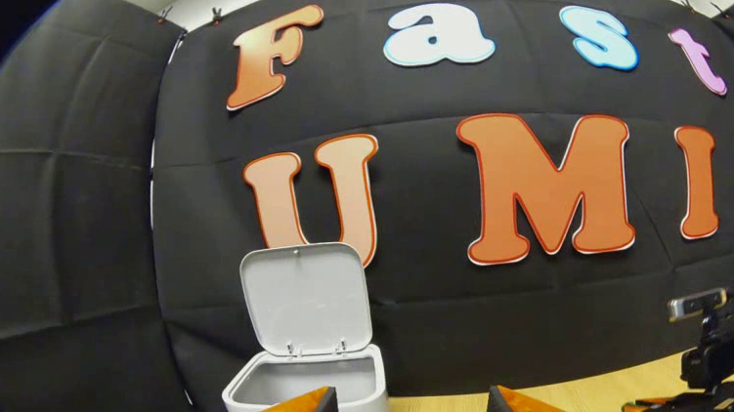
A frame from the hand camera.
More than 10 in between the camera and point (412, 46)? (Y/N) Y
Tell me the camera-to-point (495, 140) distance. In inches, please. 22.3 in
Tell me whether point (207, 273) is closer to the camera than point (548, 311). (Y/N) N
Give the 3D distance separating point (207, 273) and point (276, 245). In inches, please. 8.6 in
